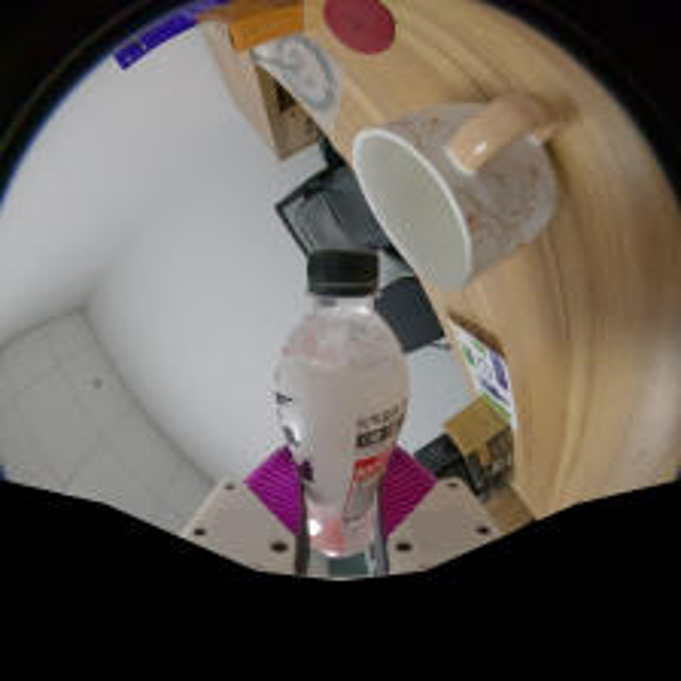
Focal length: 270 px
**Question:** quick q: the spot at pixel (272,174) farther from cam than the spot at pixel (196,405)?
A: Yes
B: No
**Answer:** B

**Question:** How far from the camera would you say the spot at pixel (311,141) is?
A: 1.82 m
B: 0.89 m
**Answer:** B

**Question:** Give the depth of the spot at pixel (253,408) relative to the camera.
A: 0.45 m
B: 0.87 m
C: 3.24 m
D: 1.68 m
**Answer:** D

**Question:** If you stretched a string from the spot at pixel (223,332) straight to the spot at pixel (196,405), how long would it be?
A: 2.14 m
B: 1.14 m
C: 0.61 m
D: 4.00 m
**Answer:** C

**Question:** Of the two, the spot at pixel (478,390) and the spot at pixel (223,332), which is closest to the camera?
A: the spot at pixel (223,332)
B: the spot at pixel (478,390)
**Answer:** B

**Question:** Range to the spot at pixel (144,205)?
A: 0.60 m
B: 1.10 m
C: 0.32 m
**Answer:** B

